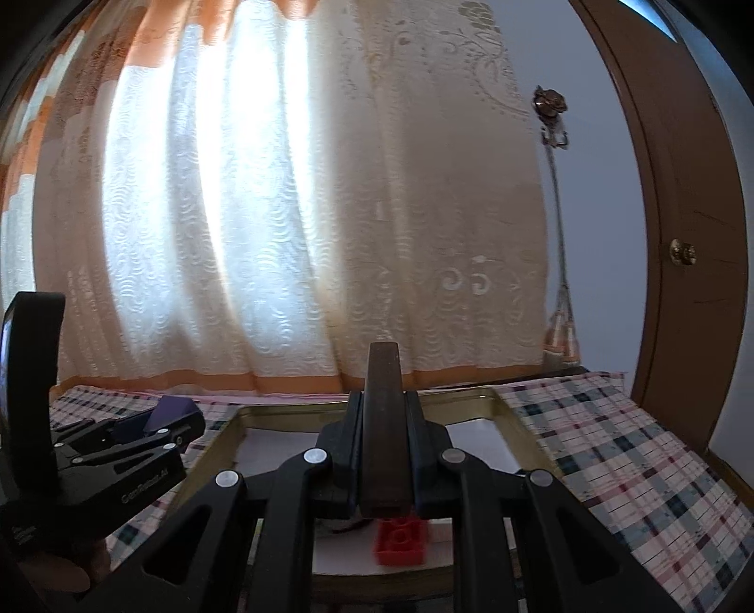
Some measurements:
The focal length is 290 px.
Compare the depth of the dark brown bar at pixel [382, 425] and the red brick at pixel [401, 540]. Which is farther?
My answer is the red brick.
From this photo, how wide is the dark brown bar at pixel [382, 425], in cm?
About 1.5 centimeters across.
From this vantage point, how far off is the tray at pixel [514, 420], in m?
Looks like 0.241 meters.
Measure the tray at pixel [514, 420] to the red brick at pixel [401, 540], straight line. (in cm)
15.2 centimeters
